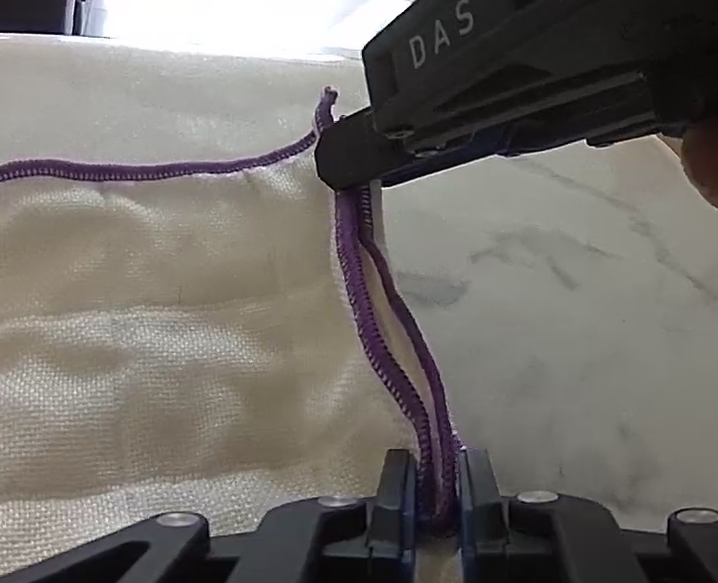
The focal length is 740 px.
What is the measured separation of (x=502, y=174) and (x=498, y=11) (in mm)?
226

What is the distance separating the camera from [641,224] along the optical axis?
332 millimetres

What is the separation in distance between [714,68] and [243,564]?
10.4 centimetres

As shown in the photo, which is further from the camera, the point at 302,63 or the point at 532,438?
the point at 302,63

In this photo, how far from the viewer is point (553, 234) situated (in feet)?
0.995

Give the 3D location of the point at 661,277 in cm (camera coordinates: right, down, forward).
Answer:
(13.3, -0.6, 30.7)

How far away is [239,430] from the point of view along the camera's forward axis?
174 mm

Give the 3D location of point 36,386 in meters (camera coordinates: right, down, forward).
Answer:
(-0.077, 0.022, 0.161)

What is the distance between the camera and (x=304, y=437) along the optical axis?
0.579 feet

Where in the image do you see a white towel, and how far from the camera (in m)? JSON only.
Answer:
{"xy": [131, 322], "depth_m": 0.182}

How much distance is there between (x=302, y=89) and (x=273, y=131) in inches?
1.58

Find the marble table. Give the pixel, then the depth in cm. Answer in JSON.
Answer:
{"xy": [657, 253], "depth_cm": 31.8}

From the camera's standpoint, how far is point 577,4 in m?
0.093

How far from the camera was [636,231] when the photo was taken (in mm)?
325

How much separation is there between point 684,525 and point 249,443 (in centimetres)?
11.0

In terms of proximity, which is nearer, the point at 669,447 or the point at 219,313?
the point at 219,313

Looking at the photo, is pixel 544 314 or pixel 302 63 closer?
pixel 544 314

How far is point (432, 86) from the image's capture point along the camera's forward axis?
123 millimetres

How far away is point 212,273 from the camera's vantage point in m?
0.200
